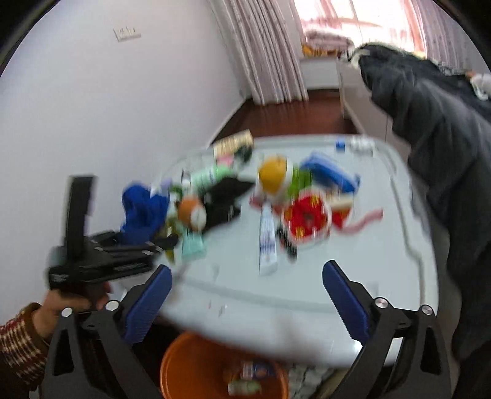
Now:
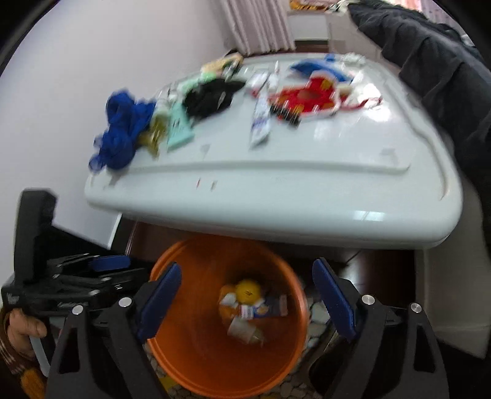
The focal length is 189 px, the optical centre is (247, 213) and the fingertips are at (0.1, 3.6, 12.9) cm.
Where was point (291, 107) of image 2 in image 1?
[294, 231]
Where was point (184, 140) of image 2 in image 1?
[197, 252]
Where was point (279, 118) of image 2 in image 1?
[282, 243]
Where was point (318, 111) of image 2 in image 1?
[318, 236]
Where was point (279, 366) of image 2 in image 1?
out of view
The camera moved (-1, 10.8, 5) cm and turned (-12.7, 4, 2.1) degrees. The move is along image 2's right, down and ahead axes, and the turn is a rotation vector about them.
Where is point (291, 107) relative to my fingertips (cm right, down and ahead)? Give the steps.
Same point in image 1: (294, 231)
Lens distortion: too large to triangulate
Depth ~ 21.9 cm
Right of the camera ~ 6.0 cm
Down from the camera ~ -14.1 cm
Offset = (right, down, depth) - fingertips = (6.0, -14.1, 21.9) - (0.1, 3.6, 12.9) = (5.9, -17.7, 9.0) cm
Between the fingers? no
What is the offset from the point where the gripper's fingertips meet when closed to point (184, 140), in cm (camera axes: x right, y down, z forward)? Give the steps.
Same point in image 1: (197, 252)
Lens distortion: too large to triangulate
Depth ~ 24.9 cm
Right of the camera ~ -9.1 cm
Down from the camera ~ -10.5 cm
Offset = (right, down, depth) - fingertips = (-9.1, -10.5, 24.9) - (0.1, 3.6, 12.9) = (-9.2, -14.1, 12.0) cm
Between the fingers? no
